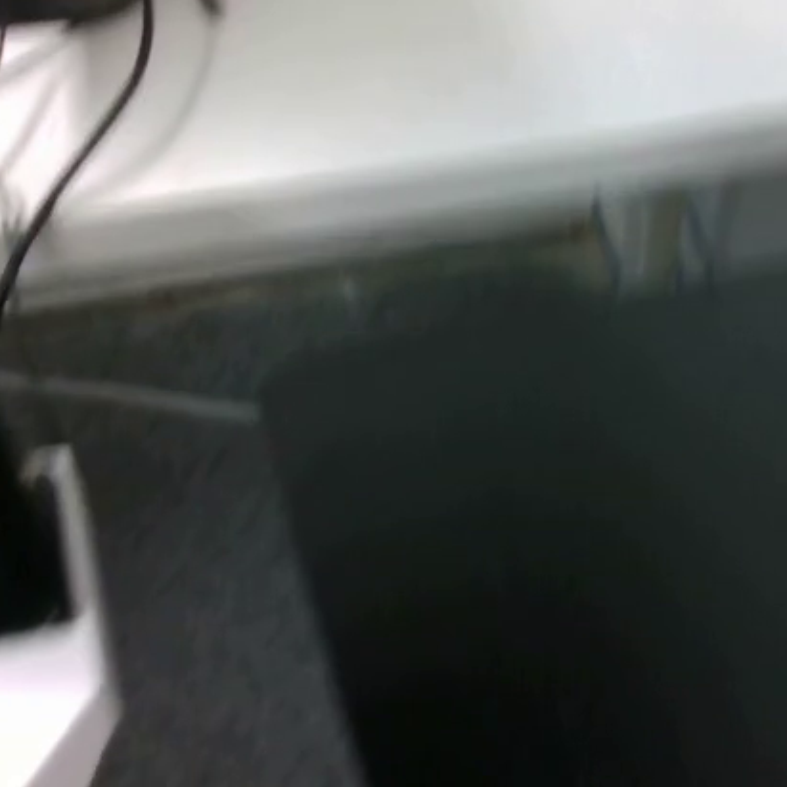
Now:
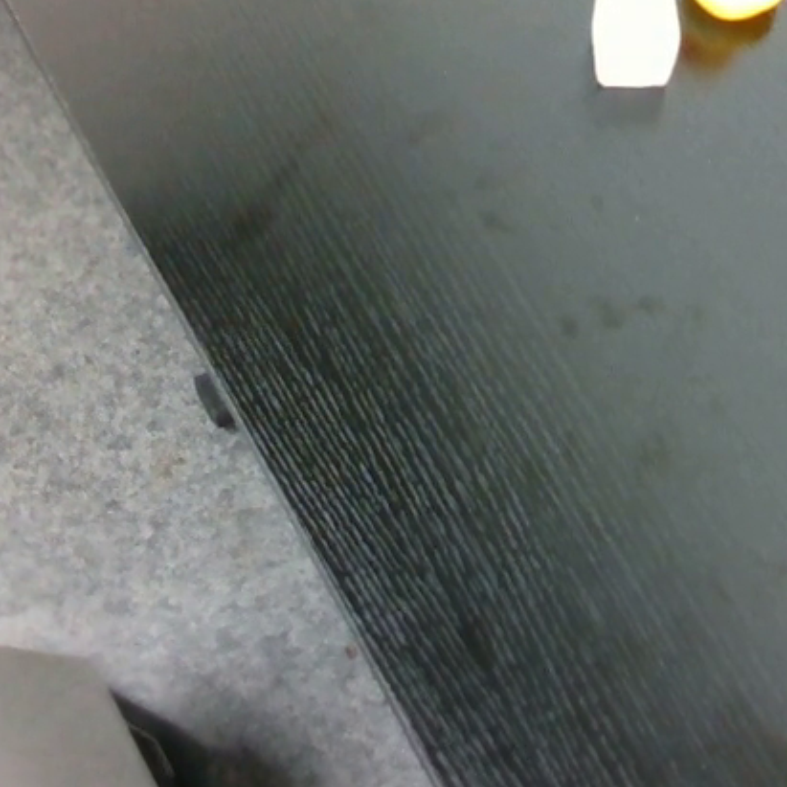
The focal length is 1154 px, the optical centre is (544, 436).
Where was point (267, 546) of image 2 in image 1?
out of view
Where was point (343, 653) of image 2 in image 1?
out of view
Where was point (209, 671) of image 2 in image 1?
out of view
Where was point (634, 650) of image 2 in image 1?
out of view
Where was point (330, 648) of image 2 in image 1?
out of view
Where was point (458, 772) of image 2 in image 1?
out of view
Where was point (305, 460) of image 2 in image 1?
out of view
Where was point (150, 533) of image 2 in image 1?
out of view
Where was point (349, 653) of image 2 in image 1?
out of view
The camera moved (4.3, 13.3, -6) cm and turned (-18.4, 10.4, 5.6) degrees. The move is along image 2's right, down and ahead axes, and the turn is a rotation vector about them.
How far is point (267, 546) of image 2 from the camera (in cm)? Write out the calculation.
Match in image 1: out of view, so can't triangulate
Estimated depth ≈ 124.5 cm
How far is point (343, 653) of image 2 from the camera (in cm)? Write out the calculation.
Match in image 1: out of view, so can't triangulate
Estimated depth ≈ 120.6 cm
